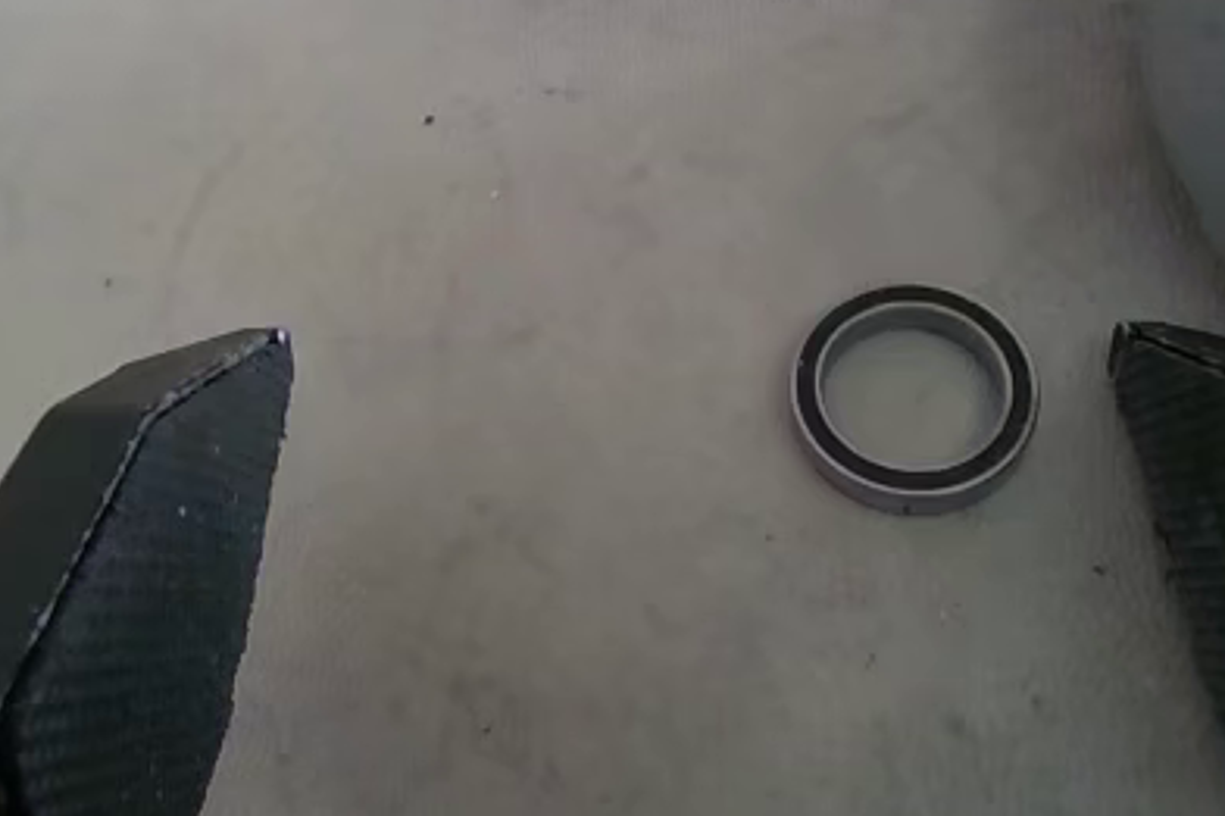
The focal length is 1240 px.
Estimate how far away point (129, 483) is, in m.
0.073
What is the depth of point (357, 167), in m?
0.132
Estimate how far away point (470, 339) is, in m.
0.117
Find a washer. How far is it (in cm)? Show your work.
Pixel: (917, 307)
Edges: (792, 400), (1035, 400)
Size in pixels = 1035 − 792 = 243 px
Real size ≈ 2.0 cm
Depth = focal length × real size ÷ size in pixels = 1240 × 2.0 ÷ 243 = 10.2 cm
